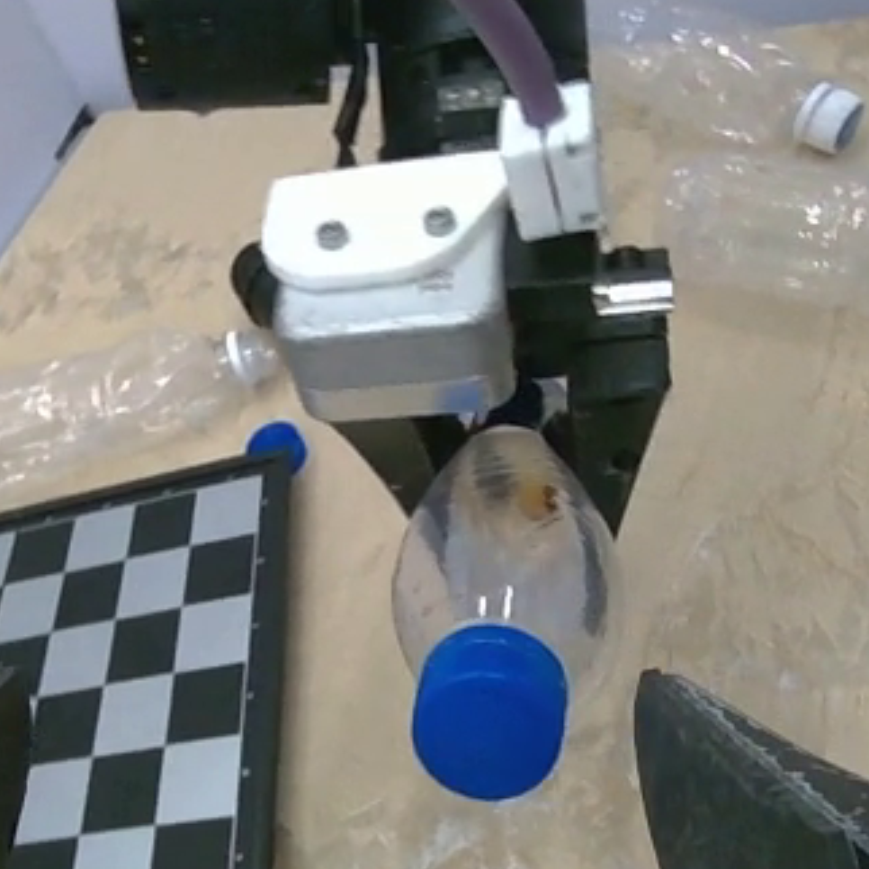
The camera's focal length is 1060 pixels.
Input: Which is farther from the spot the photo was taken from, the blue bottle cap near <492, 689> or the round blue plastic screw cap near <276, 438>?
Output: the round blue plastic screw cap
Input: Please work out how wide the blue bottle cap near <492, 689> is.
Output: 1.2 inches
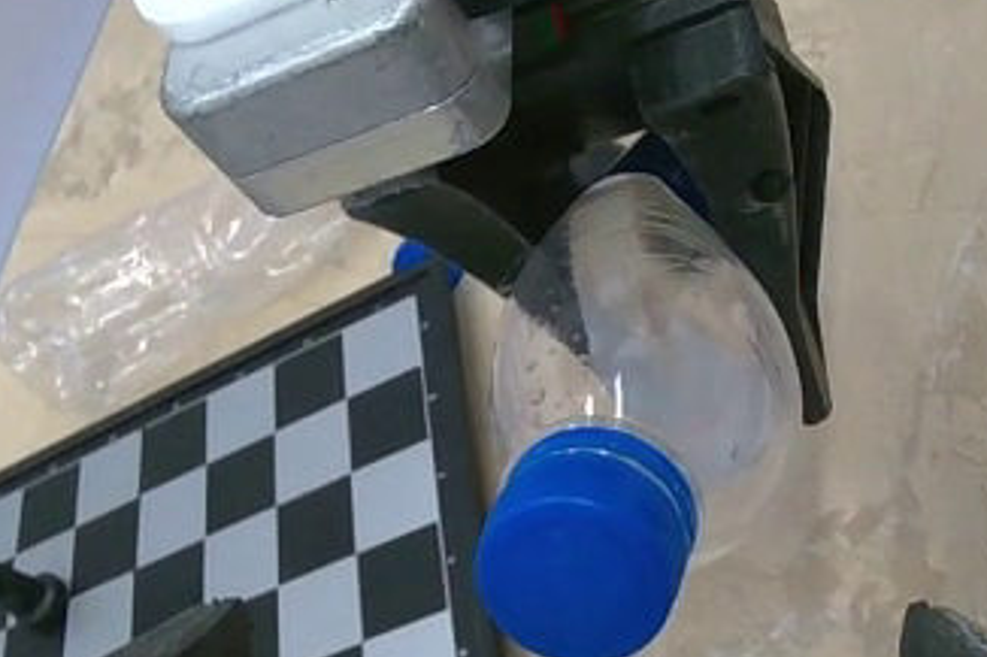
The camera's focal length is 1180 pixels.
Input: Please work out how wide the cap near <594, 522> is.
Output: 1.1 inches
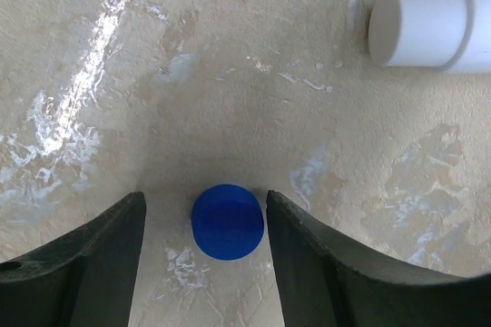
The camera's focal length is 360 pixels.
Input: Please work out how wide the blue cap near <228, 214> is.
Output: 1.1 inches
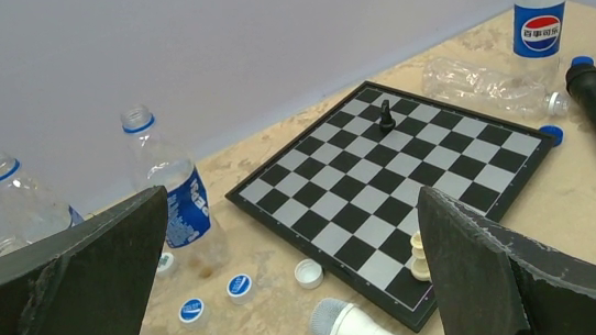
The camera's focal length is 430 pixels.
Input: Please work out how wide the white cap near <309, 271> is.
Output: 1.3 inches
